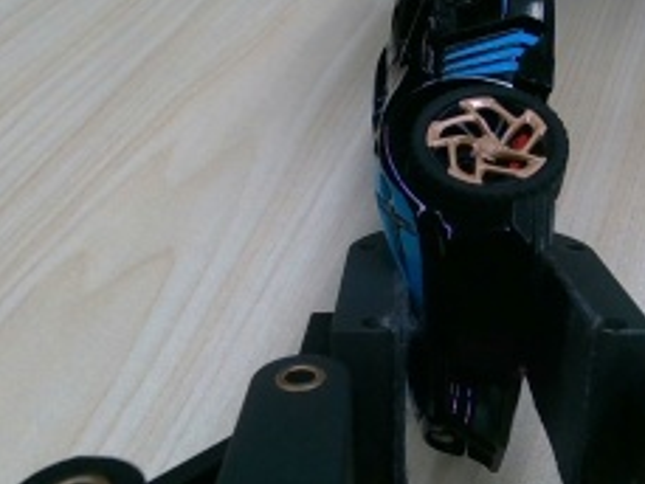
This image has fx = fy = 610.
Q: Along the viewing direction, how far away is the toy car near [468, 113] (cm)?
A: Around 8.1 cm
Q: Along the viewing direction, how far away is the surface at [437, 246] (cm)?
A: Around 8.1 cm
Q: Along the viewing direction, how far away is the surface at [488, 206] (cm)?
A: Around 7.7 cm
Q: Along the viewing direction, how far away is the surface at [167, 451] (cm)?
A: Around 13.4 cm
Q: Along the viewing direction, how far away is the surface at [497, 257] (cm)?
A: Around 8.0 cm
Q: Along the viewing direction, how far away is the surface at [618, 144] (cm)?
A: Around 15.9 cm
